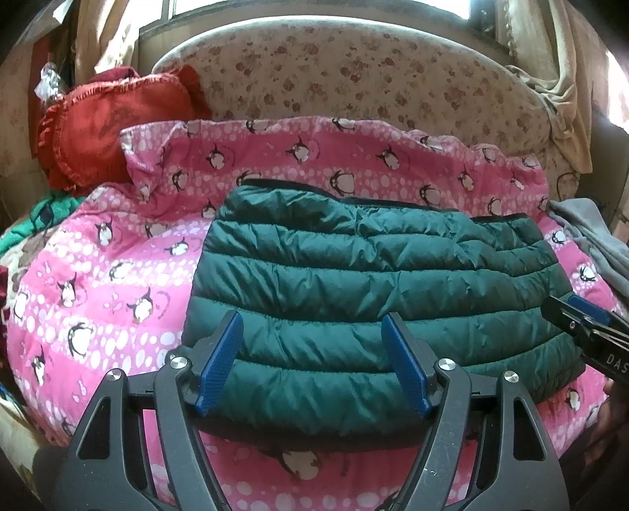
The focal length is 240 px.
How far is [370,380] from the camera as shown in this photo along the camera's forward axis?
0.119 metres

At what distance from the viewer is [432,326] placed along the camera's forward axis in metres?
0.136

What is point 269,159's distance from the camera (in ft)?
1.343

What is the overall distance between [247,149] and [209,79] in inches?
8.96

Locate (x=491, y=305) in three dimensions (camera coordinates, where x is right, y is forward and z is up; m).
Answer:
(0.129, 0.137, -0.034)

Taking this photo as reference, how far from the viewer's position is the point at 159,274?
26.5 cm

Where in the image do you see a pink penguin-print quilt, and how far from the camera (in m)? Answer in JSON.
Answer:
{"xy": [110, 267], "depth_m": 0.275}

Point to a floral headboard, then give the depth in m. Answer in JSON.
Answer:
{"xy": [354, 74], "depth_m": 0.374}

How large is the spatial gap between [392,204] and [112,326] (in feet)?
1.064

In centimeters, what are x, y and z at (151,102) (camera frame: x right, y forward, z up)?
(-32.2, 33.3, 31.5)

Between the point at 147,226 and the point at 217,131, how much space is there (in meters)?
0.212

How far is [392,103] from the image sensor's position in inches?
15.17

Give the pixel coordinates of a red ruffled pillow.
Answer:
(105, 125)

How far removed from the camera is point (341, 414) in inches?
4.20

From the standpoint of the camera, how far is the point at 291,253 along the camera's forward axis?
0.175 m

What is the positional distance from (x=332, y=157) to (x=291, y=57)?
0.247 metres

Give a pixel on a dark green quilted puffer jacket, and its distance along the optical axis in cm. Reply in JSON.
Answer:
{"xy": [369, 283], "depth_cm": 15.8}

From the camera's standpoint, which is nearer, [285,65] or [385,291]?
[385,291]

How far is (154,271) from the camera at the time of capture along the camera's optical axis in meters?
0.272

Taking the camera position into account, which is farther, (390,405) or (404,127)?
(404,127)

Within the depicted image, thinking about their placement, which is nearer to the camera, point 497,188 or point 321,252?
point 321,252
